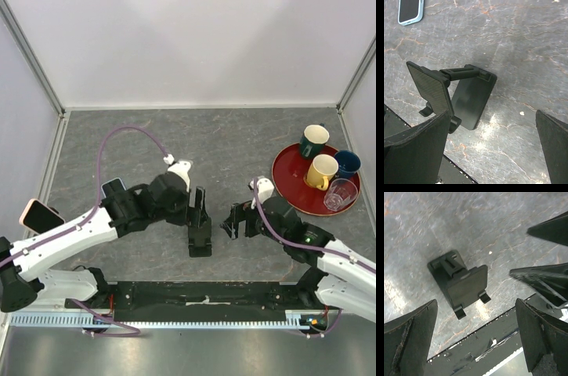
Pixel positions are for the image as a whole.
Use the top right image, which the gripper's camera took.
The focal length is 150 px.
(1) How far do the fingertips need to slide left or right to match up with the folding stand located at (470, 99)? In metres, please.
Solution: left by 0.043 metres
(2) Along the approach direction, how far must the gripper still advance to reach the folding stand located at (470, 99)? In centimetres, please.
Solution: 9.4 centimetres
